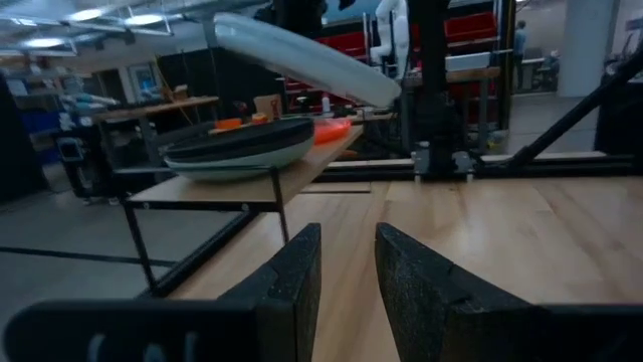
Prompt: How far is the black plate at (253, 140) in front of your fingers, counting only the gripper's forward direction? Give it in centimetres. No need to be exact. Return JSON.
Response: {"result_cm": 25}

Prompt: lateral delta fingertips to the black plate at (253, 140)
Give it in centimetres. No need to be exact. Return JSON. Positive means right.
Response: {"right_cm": -9}

